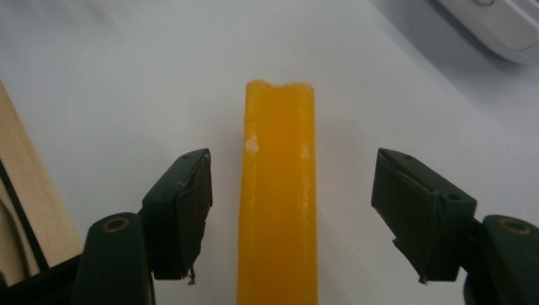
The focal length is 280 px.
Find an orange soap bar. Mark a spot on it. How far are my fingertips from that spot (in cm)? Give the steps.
Where the fingertips would meet: pixel (290, 168), depth ≈ 11.2 cm
Orange soap bar: pixel (277, 273), depth ≈ 9.4 cm
Ahead = object depth - fingertip depth = 9.4 - 11.2 = -1.8 cm
Right of the fingertips ≈ -0.6 cm
Down from the fingertips ≈ 3.5 cm
Straight-line distance = √(ahead² + right² + down²) = √((-1.8)² + (-0.6)² + 3.5²) = 4.0 cm
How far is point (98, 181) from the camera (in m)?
0.169
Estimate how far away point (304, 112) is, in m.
0.109
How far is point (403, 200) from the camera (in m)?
0.081
